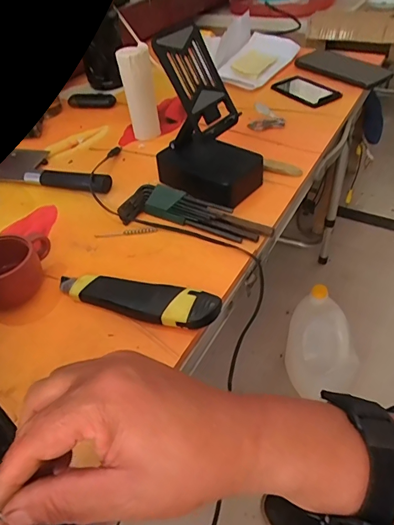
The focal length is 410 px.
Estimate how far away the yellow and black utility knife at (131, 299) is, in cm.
37.9
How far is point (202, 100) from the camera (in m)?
0.428
